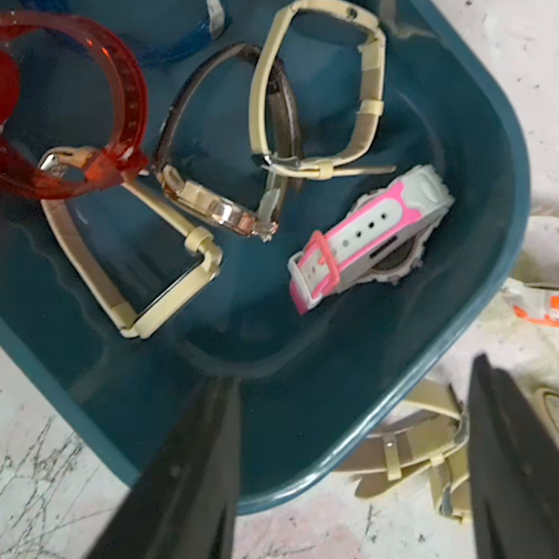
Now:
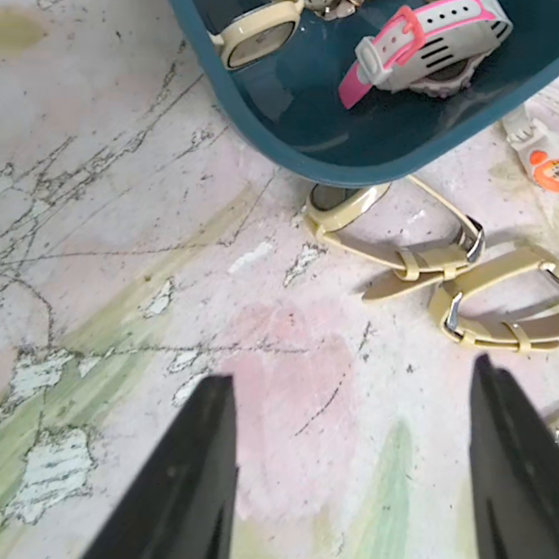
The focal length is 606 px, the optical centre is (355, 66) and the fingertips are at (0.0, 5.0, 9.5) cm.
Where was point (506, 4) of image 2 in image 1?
[446, 160]
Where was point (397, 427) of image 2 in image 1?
out of view
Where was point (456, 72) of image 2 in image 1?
[403, 256]
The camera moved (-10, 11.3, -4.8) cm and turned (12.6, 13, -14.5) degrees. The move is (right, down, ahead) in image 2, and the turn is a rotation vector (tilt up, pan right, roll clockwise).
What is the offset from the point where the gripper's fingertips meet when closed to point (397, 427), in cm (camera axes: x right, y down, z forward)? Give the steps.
In image 1: out of view, so can't triangulate
Depth ≈ 24.3 cm
Right of the camera ≈ 1.7 cm
Down from the camera ≈ 13.6 cm
Offset = (right, down, depth) - fingertips = (1.7, 13.6, 24.3) - (0.0, 5.0, 9.5) = (1.7, 8.6, 14.8) cm
Would closing now pinch that exact spot? no
